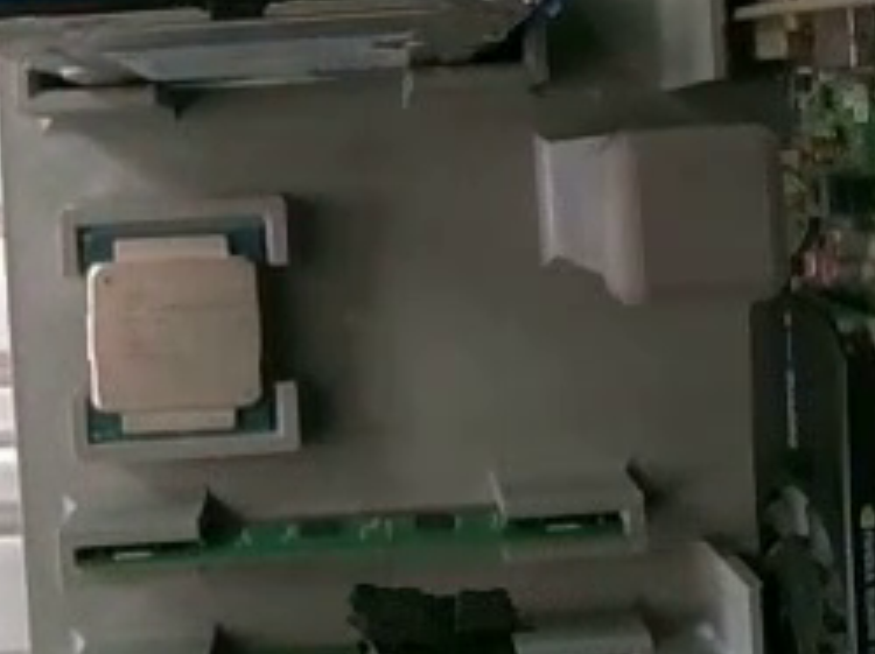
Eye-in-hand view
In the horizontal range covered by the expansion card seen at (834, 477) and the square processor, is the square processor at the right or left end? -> left
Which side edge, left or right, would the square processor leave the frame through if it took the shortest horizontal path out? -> left
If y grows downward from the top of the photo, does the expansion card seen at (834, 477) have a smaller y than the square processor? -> no
